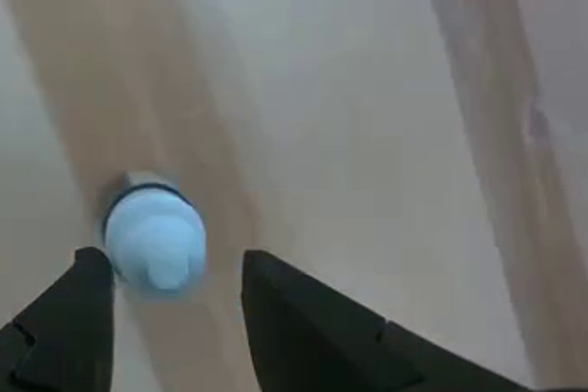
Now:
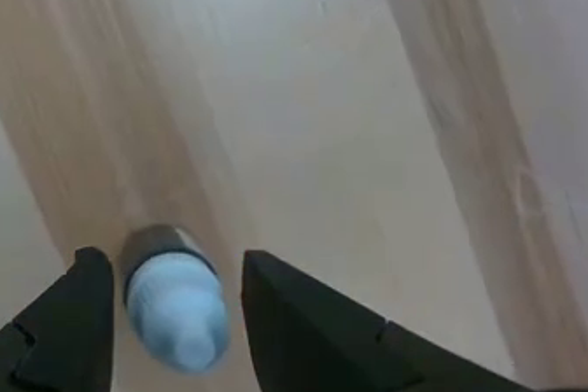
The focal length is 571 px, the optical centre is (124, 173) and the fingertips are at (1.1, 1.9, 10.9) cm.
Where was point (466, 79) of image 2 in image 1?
[485, 12]
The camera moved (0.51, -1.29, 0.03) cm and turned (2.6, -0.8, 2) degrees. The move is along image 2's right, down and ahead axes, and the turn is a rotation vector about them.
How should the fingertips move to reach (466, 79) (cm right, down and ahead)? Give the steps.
Same point in image 1: (485, 12)
Lens distortion: small
With the camera's turn undone = (485, 12) rotated by (-2.6, 0.8, -2) degrees = (486, 26)
Disparity in y = 26 - 79 = -53 px
Pixels from centre = 26 - 173 = -147 px
Depth = (focal length × move down - pixels from centre × move ahead) / disparity = (571 × (-1.29) - (-147) × 0.03) / (-53) = (-736.59 - (-4.41)) / (-53) = -732.18 / (-53) = 13.8 cm
Right of the camera = (x - centre x) × depth / focal length = (466 - 124) × 13.8 / 571 = 8.3 cm
Down from the camera = (y - centre y) × depth / focal length = (79 - 173) × 13.8 / 571 = -2.3 cm
Offset = (right, down, depth) - fingertips = (8.3, -2.3, 13.8) - (1.1, 1.9, 10.9) = (7.2, -4.2, 2.9) cm
Between the fingers? no
